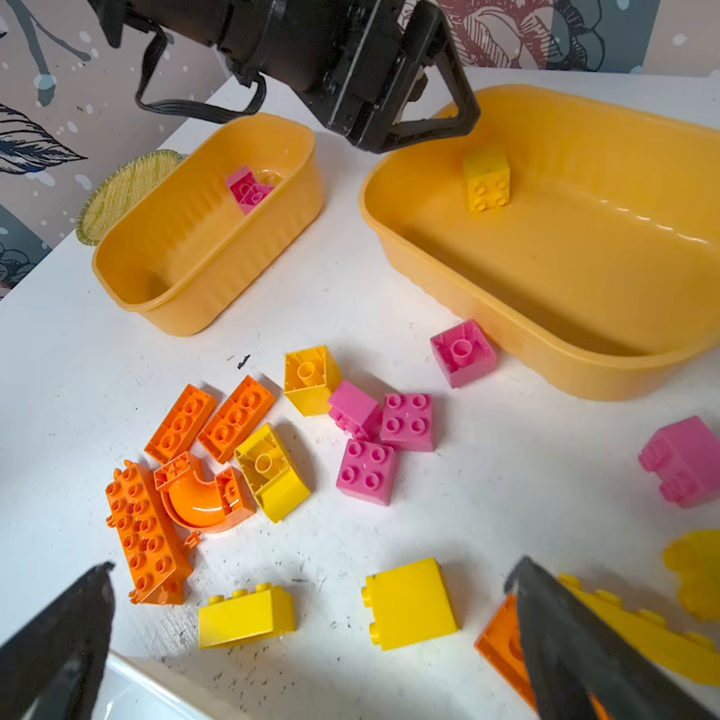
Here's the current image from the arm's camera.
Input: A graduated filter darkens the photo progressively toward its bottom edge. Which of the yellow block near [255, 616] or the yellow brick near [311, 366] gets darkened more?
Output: the yellow block
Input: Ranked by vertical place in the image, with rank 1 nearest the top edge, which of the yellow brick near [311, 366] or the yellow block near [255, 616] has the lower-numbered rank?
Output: the yellow brick
